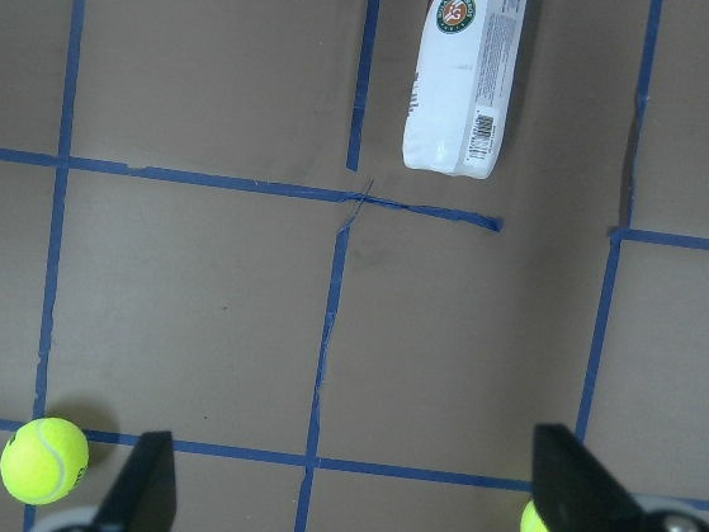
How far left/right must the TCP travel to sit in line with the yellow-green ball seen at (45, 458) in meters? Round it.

Left: 0.22 meters

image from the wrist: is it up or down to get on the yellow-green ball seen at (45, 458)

Down

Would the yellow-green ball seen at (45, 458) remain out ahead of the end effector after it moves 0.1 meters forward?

Yes

